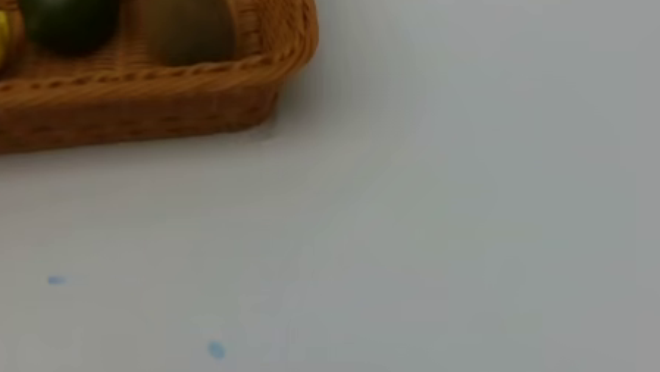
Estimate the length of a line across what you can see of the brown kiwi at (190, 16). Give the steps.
True span: about 5.3 cm
Edge pixels: (143, 21), (229, 12)
Apparent span = sqrt((229 - 143)^2 + (21 - 12)^2) = 86 px
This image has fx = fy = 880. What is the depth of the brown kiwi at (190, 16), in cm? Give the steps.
Depth = focal length * true span / apparent span = 880 * 5.3 / 86 = 54.2 cm
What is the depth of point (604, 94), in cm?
58.4
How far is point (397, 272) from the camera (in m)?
0.483
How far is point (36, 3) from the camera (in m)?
0.559
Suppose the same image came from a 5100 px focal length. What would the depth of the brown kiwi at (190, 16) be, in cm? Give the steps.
Depth = focal length * true span / apparent span = 5100 * 5.3 / 86 = 314.3 cm
